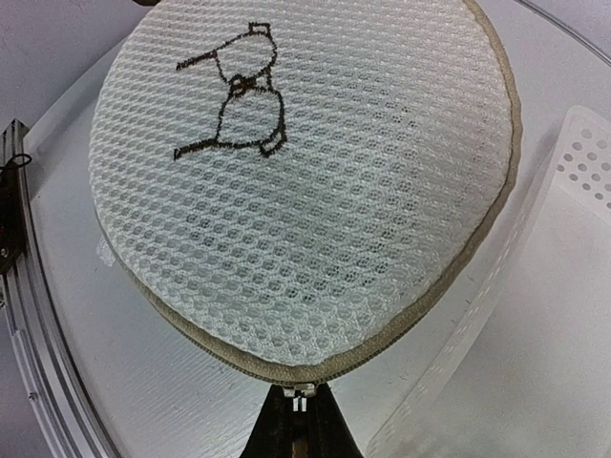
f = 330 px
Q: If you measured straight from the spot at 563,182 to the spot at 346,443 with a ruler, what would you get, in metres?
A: About 0.277 m.
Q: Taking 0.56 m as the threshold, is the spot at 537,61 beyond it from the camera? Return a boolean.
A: False
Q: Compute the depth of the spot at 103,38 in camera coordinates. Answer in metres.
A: About 0.441 m.
